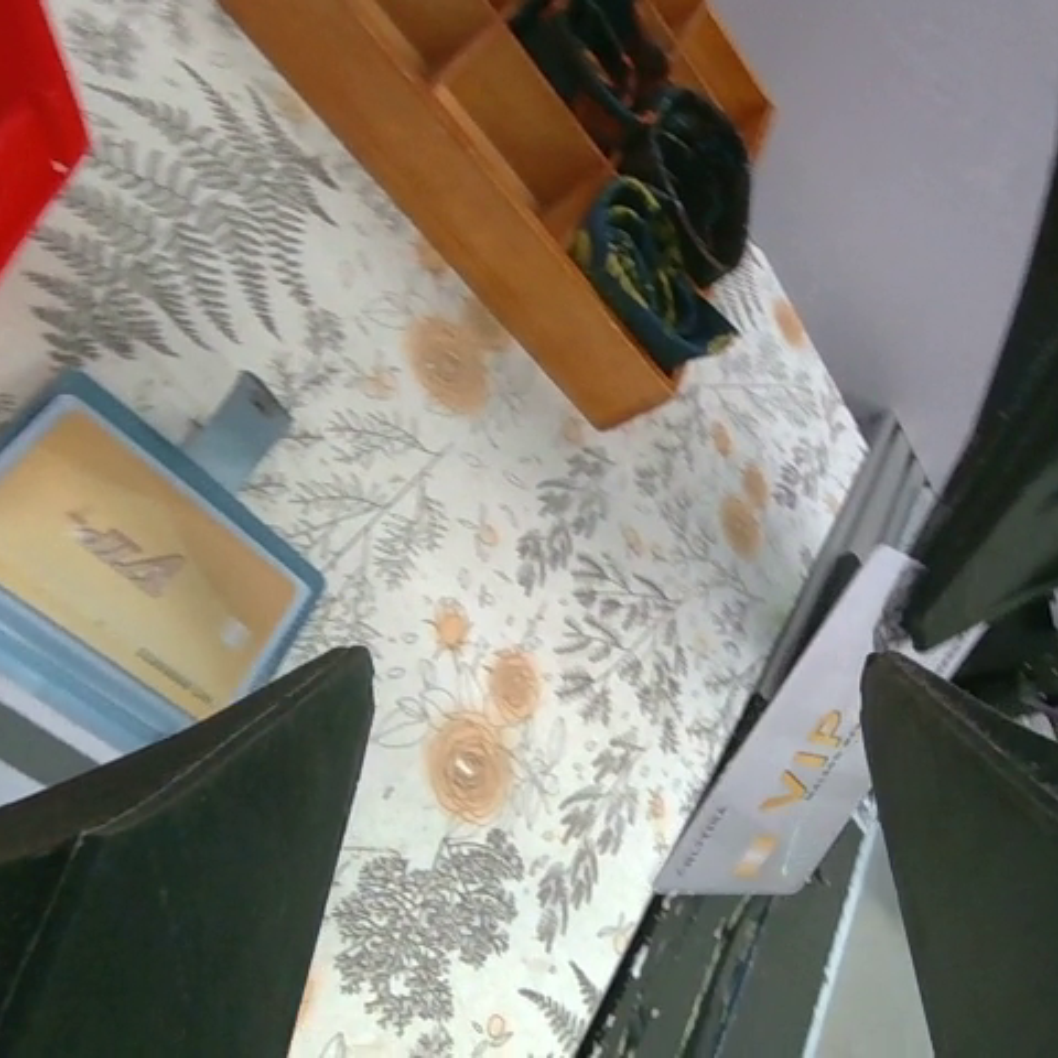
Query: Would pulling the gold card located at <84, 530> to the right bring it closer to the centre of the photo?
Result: yes
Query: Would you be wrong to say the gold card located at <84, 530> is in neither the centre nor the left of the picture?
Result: yes
